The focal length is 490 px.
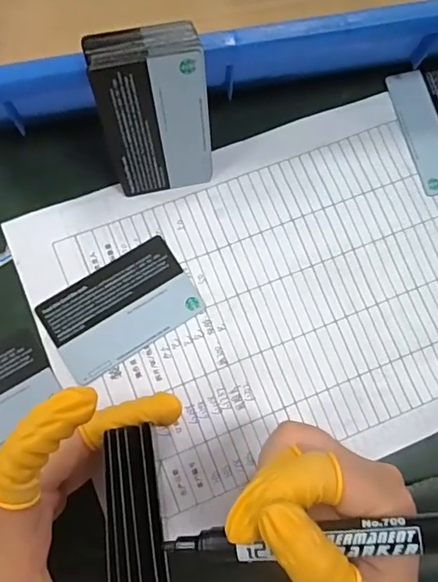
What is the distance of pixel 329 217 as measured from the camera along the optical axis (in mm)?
303

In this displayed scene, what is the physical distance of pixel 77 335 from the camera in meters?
0.28

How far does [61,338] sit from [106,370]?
0.03m

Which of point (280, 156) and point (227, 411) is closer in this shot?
point (227, 411)

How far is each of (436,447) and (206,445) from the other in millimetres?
136

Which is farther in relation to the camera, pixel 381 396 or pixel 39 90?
pixel 381 396

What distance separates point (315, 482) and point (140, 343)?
0.14 meters

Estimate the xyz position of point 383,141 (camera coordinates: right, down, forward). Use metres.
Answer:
(0.106, -0.096, 0.316)

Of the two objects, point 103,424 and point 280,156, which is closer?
point 103,424

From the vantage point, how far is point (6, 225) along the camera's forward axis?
0.957 feet

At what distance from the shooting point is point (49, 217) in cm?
29.3

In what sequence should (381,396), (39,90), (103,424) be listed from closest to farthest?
(103,424), (39,90), (381,396)

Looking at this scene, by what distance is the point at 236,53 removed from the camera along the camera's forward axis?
0.856ft

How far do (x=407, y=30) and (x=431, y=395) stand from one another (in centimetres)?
20.8

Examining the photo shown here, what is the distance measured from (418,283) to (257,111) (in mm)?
148

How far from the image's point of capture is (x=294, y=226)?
301mm

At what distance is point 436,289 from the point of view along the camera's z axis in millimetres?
299

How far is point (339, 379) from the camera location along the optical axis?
0.938ft

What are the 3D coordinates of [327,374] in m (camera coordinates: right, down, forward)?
(0.065, 0.050, 0.286)

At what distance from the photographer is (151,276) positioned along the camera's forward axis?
29.1 cm

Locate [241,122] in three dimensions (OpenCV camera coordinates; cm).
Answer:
(1.4, -10.5, 30.9)

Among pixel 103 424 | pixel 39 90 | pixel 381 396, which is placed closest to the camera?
pixel 103 424

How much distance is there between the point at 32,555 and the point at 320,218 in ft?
0.76
